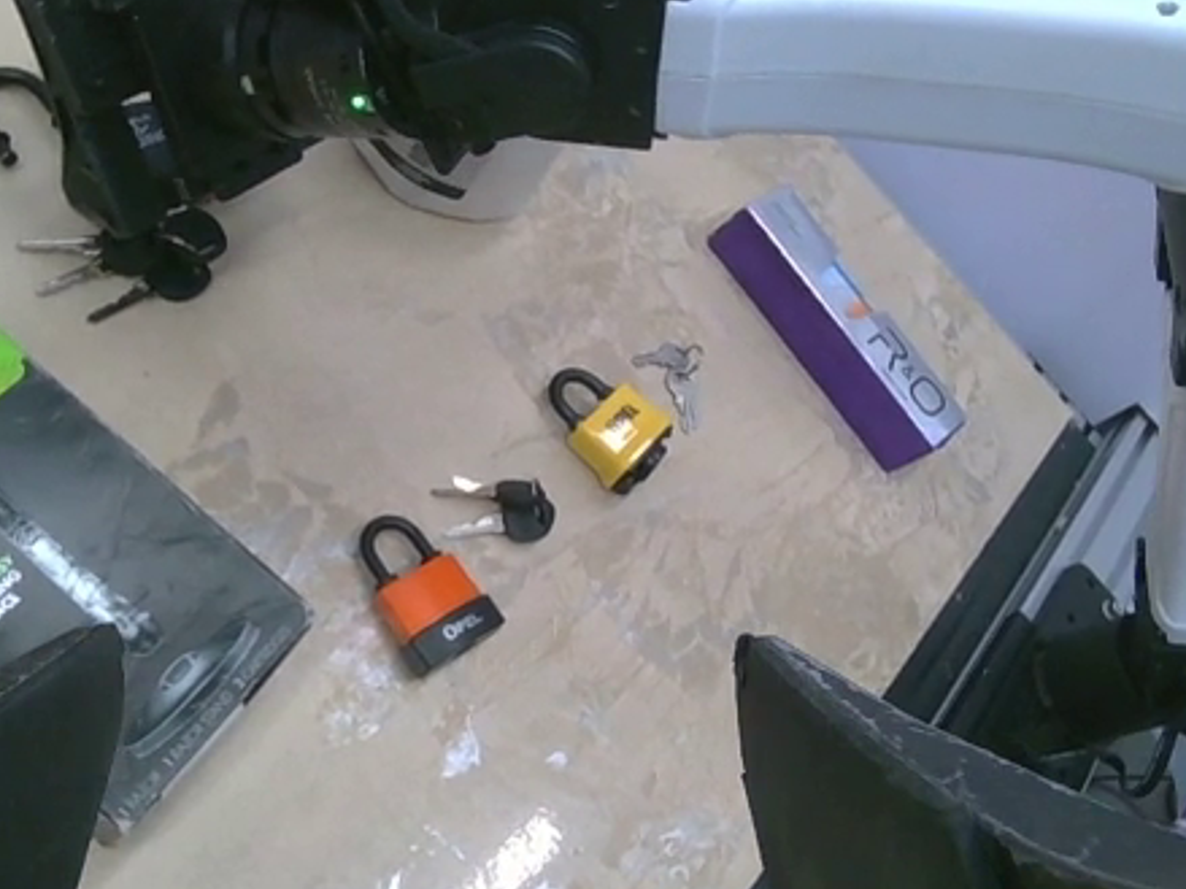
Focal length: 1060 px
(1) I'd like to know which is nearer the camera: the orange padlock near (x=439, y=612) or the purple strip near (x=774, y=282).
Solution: The orange padlock.
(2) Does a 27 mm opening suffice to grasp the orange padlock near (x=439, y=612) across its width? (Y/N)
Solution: N.
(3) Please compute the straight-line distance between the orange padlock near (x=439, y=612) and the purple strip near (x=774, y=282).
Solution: 333 mm.
